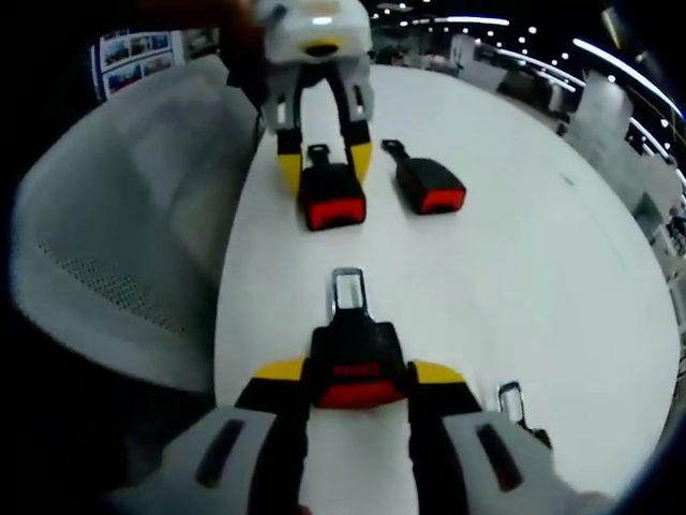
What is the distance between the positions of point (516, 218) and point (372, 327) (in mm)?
216

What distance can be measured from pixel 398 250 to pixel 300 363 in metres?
0.116

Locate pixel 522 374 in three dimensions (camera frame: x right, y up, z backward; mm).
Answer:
(126, -82, -115)

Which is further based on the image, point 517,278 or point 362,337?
point 517,278

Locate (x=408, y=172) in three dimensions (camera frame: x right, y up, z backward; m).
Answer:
(0.057, 0.088, -0.202)

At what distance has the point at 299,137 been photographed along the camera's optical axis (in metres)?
0.168

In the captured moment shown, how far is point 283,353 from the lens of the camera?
0.131m

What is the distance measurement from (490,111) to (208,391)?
932mm

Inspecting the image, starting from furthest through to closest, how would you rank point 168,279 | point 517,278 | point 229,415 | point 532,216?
point 532,216 > point 517,278 > point 168,279 > point 229,415

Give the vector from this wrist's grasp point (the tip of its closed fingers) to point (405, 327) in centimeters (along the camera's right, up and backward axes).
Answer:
(3.3, 2.0, -1.6)

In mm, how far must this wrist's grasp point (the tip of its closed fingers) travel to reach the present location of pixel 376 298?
49

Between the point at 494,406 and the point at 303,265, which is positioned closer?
the point at 494,406

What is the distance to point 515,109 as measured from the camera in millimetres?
696

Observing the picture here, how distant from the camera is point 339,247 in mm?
179

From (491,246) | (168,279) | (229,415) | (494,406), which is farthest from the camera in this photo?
(491,246)

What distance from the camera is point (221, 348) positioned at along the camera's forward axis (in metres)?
0.130

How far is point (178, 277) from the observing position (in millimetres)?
140

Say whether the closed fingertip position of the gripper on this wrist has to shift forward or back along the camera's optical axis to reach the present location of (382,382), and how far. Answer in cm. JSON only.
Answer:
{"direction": "back", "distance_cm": 2.5}

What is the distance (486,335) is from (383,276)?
8.9 centimetres

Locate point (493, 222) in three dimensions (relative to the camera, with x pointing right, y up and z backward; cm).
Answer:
(15.0, 4.3, -20.1)

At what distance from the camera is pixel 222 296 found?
0.499 ft

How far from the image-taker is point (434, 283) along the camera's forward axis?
6.31 inches

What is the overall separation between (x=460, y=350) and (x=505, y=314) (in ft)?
0.171

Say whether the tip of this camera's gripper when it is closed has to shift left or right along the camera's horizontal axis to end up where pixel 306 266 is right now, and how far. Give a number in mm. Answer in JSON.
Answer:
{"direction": "left", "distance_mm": 37}

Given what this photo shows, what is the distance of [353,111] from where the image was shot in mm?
163

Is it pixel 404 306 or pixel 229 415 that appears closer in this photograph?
pixel 229 415

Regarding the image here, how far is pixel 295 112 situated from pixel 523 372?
0.902ft
